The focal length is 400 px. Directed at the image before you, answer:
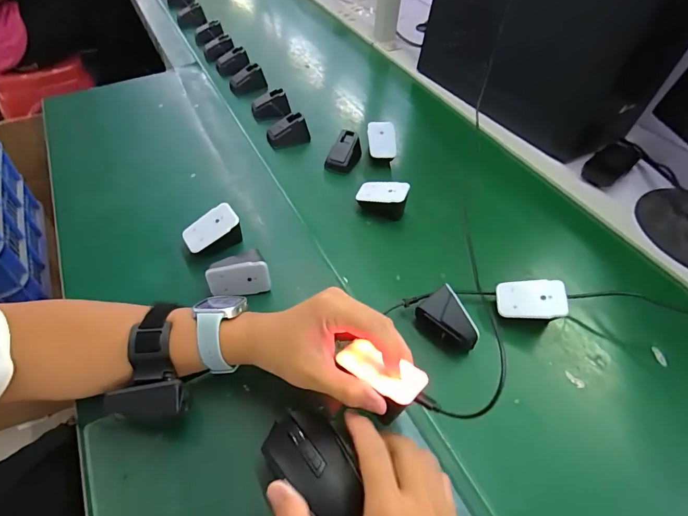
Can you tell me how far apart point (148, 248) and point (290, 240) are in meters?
0.187

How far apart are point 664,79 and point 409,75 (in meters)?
0.410

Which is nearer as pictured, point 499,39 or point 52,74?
point 499,39

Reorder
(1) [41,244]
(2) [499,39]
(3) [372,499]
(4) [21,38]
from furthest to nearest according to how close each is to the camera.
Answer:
(4) [21,38], (1) [41,244], (2) [499,39], (3) [372,499]

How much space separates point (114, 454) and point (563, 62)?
2.725 feet

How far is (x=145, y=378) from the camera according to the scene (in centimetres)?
34.4

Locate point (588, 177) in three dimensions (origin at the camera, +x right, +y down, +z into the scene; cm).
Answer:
(37.4, -12.4, 65.1)

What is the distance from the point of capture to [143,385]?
1.106 ft

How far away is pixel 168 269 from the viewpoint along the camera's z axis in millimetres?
498

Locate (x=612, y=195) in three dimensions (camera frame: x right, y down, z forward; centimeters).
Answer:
(39.9, -9.2, 63.4)

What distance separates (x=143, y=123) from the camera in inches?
27.45

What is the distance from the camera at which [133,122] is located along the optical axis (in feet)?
2.293

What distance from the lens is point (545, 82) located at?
0.722m

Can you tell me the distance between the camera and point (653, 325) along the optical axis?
478mm

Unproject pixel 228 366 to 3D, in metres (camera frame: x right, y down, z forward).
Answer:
(-0.107, 0.100, 0.362)

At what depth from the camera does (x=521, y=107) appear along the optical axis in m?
0.758

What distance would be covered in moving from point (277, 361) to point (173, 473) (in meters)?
0.153

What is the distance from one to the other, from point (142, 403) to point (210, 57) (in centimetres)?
76.5

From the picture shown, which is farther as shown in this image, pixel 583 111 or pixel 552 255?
pixel 583 111

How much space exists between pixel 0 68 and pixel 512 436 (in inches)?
70.52

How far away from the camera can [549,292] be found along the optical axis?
17.85 inches

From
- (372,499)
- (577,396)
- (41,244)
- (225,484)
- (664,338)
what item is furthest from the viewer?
(41,244)
